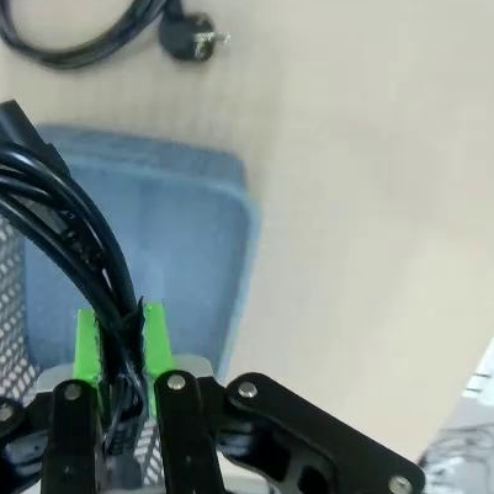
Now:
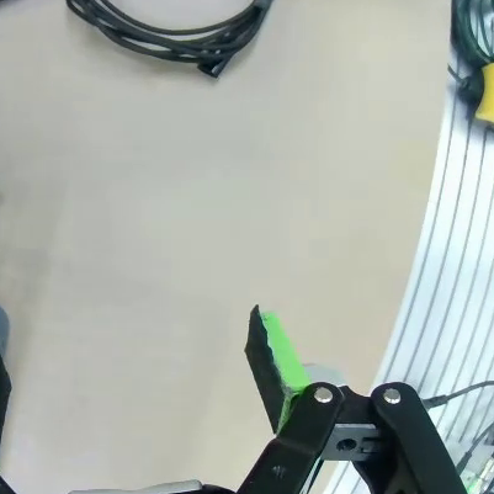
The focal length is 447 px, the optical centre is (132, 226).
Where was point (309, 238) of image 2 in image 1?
out of view
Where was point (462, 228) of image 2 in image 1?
out of view
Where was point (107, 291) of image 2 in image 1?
[338, 134]
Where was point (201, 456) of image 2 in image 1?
[412, 285]
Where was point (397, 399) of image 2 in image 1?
on the gripper
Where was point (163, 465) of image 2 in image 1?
[381, 294]
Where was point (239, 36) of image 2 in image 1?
out of view
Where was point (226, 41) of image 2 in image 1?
out of view
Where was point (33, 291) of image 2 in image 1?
[269, 139]
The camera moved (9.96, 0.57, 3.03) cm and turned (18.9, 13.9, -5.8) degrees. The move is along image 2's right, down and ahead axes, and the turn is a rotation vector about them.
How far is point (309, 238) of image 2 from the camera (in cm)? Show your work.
Same point in image 1: out of view, so can't triangulate
Estimated depth ≈ 32.1 cm
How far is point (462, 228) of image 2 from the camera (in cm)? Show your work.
Same point in image 1: out of view, so can't triangulate
Estimated depth ≈ 44.7 cm
